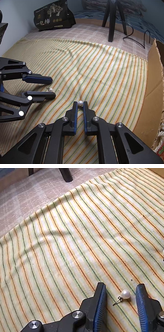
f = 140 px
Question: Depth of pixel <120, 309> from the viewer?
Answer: 11.1 centimetres.

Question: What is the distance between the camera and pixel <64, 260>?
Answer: 14.7 centimetres.

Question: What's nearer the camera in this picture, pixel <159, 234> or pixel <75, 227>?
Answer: Pixel <159, 234>.

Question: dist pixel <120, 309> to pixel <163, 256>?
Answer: 6.7 centimetres.

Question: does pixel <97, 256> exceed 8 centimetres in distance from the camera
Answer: Yes.

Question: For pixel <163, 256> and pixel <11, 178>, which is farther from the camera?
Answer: Pixel <11, 178>.

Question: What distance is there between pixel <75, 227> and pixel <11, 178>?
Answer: 29.3 centimetres.

